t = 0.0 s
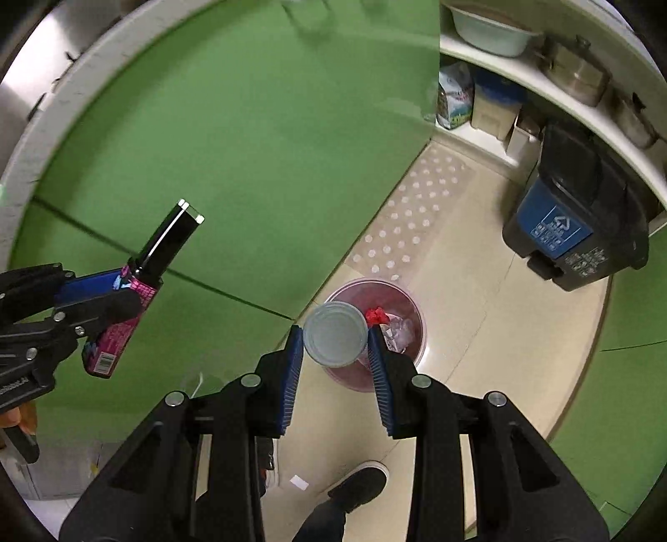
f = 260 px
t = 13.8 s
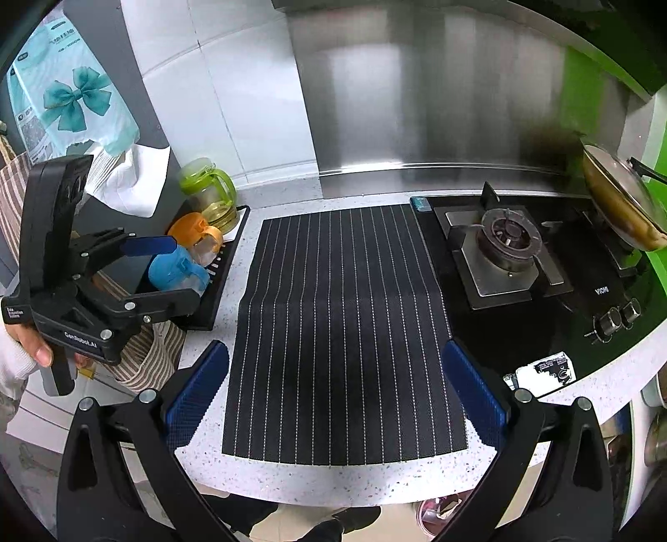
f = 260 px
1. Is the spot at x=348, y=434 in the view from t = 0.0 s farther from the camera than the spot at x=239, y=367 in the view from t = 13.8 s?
Yep
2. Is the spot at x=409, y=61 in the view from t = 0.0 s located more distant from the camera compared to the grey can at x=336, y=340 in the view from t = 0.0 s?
Yep
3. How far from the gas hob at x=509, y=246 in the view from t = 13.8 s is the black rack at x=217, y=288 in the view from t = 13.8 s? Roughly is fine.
49 centimeters
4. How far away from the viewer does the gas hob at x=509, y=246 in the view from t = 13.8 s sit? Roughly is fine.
34 centimeters
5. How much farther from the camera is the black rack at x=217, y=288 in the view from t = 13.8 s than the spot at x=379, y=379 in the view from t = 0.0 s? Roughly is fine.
33 centimeters
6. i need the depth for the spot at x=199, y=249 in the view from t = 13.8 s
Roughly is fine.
43 centimeters
